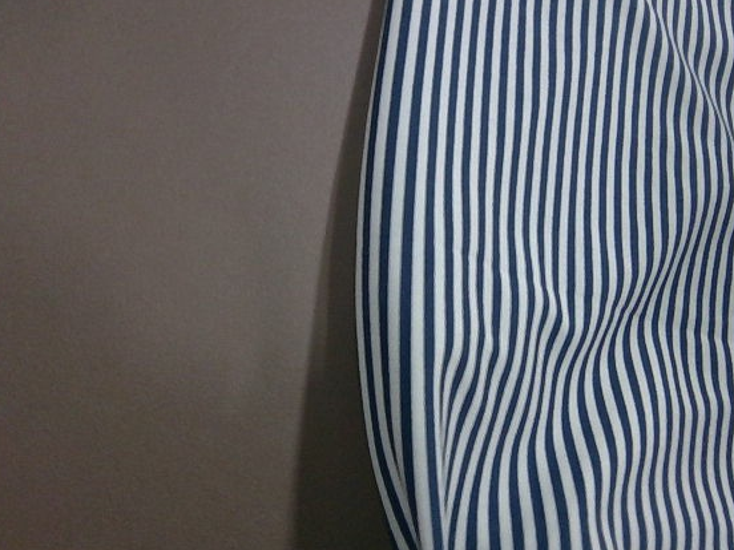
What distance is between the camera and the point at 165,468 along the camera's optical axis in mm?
157

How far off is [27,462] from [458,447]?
0.112 m

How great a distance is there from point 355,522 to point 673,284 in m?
0.143

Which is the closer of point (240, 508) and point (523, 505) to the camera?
point (240, 508)

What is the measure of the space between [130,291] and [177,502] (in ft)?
0.179

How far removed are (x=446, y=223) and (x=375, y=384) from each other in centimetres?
5.4

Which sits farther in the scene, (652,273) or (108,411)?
(652,273)

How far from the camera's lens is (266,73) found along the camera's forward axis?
0.184 meters

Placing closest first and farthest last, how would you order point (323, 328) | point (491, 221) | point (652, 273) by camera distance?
point (323, 328) → point (491, 221) → point (652, 273)

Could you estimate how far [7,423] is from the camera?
147mm

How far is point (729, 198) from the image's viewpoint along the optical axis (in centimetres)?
23.0

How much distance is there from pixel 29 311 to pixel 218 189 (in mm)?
56

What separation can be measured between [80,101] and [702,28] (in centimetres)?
23.3

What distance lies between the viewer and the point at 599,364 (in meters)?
0.208

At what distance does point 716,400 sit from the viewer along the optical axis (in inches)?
8.74

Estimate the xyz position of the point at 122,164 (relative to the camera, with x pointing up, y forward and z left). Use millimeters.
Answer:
(29, 166, 64)

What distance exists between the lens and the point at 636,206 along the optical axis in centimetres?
22.3

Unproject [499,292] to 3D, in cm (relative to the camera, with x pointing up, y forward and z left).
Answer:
(-0.6, 19.3, -4.2)

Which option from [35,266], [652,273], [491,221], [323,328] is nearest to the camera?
[35,266]

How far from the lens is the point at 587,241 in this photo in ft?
0.702

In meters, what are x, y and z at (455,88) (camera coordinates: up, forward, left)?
(0.062, 0.204, -0.029)

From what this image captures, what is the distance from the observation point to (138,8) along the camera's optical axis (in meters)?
0.174

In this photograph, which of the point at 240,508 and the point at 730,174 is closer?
the point at 240,508
